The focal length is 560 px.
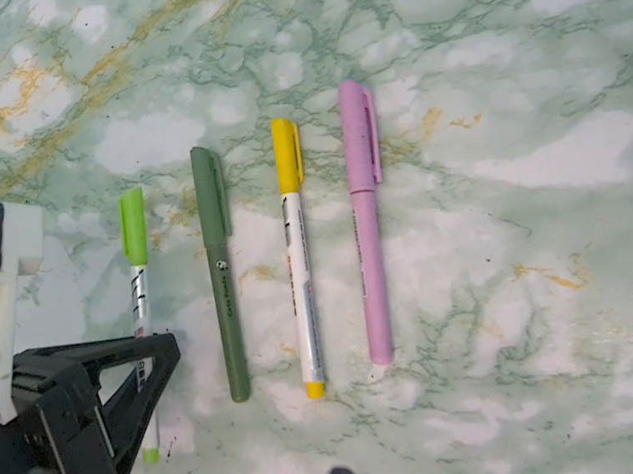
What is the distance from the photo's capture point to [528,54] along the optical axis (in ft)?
0.961

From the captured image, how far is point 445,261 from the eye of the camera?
0.294 meters

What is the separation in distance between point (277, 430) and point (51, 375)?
0.128m

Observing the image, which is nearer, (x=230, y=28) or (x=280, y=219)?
(x=280, y=219)

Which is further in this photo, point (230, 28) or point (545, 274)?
point (230, 28)

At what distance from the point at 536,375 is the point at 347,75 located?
16.2cm

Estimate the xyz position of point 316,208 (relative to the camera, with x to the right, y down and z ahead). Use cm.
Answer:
(-0.2, -1.5, 31.3)

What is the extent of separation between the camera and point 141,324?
1.050ft

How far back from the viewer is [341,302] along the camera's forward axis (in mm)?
305

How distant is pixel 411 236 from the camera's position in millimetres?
299

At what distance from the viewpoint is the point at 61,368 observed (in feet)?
0.748

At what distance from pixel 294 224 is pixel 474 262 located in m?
0.086

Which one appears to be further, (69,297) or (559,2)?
(69,297)

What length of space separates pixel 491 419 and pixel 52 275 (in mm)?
269

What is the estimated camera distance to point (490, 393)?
0.285 m

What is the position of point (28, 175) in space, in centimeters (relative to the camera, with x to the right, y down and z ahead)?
(-21.1, -4.2, 37.8)

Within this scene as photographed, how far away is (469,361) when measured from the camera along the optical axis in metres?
0.288

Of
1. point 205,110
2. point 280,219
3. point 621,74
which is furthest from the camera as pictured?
point 205,110

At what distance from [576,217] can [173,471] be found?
0.238 metres

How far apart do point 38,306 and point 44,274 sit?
2.1cm

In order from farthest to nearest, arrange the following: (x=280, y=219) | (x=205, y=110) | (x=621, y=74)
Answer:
(x=205, y=110) → (x=280, y=219) → (x=621, y=74)

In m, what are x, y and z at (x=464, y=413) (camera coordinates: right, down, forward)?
(0.062, 0.074, 0.287)

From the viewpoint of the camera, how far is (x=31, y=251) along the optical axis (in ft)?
0.780
